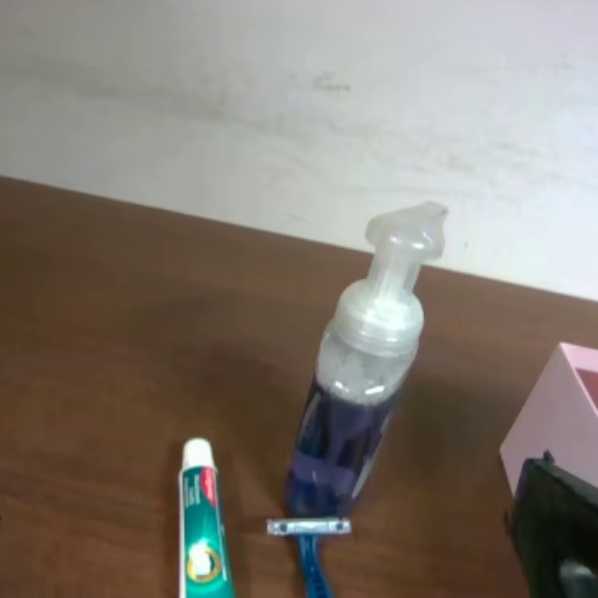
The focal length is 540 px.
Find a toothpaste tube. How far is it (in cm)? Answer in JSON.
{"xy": [210, 573], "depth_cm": 24.5}
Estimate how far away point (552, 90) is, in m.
0.519
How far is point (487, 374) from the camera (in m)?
0.453
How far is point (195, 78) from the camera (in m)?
0.568
